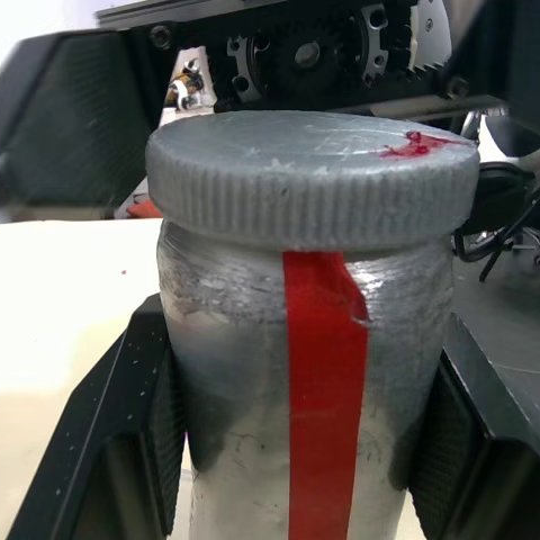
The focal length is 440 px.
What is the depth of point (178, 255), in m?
0.06
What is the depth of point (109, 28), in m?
0.09
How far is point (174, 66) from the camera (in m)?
0.10
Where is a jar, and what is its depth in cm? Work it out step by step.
Pixel: (305, 416)
Opposite edges: (167, 325), (443, 325)
Size in pixels = 443 − 167 = 276 px
Actual size ≈ 4.0 cm
Distance = focal length × actual size / size in pixels = 440 × 4.0 / 276 = 6.4 cm
